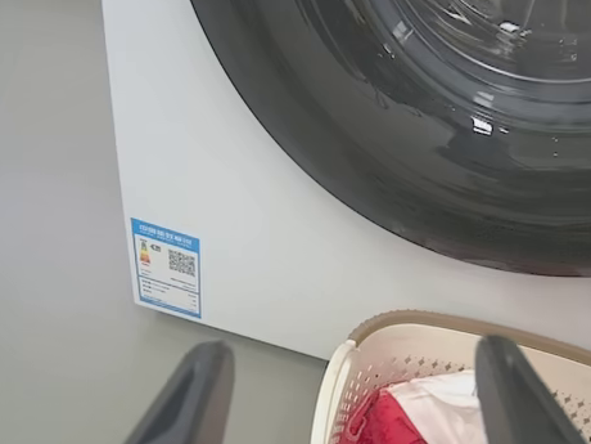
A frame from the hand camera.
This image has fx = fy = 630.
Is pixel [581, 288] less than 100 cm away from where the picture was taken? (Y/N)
Y
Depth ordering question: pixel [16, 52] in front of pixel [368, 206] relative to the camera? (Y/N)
N
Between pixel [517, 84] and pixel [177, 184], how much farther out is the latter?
12.8 cm
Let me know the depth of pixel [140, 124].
51.8 cm
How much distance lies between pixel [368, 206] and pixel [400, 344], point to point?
14.8 cm
